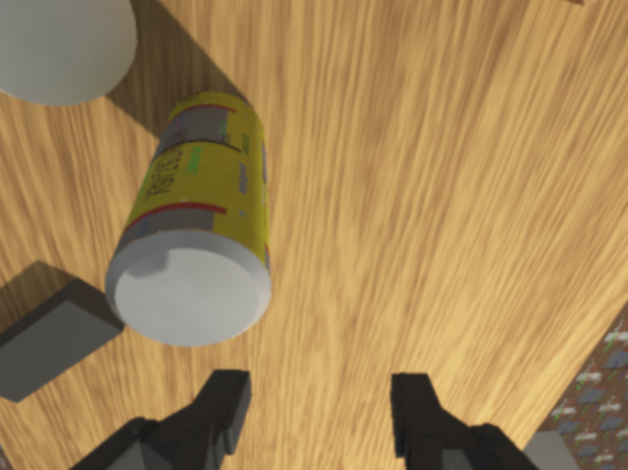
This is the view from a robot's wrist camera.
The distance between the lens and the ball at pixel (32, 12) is 158 millimetres.
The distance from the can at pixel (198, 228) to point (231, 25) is 133 millimetres.
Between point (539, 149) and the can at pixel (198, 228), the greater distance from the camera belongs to point (539, 149).
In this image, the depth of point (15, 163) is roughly 258 millimetres.
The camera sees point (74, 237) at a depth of 290 millimetres.
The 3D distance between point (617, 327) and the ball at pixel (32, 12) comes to 2251 millimetres.
